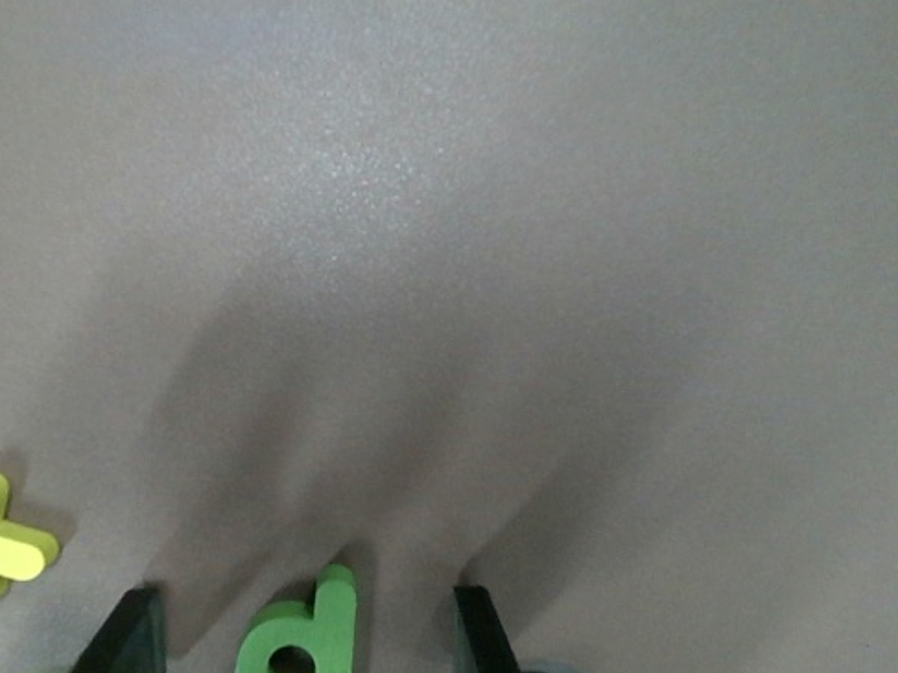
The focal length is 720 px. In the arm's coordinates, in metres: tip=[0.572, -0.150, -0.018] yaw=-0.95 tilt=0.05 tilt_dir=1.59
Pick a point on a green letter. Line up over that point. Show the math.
Green letter: pixel (299, 657)
Where the gripper would land: (306, 615)
Error right in the picture: about 0.000 m
Error up in the picture: about -0.005 m
Picture right, in the arm's axes = (cos(yaw), sin(yaw)) = (cos(-0.95), sin(-0.95)) = (0.582, -0.813)
Picture up, in the arm's axes = (-sin(yaw), cos(yaw)) = (0.813, 0.582)
Move = error right * picture right + error up * picture up = 0.000 * (0.582, -0.813) + (-0.005) * (0.813, 0.582) = (-0.004, -0.003) m
Target = tip + move = (0.572, -0.150) + (-0.004, -0.003) = (0.568, -0.153) m
Distance to move = sqrt((-0.004)^2 + (-0.003)^2) = 0.005 m
Lined up to begin with (within 0.02 m)? 0.005 < 0.02, so yes
